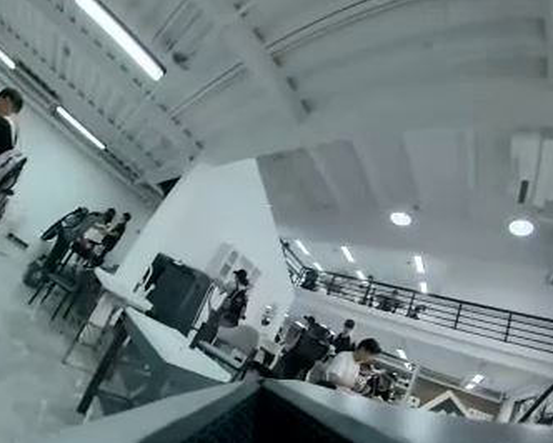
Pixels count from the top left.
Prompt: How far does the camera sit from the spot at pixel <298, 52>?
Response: 186 cm

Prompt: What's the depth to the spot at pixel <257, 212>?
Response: 518 cm

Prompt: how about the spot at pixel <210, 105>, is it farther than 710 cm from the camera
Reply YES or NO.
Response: NO

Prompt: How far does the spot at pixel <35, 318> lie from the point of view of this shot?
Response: 180 cm

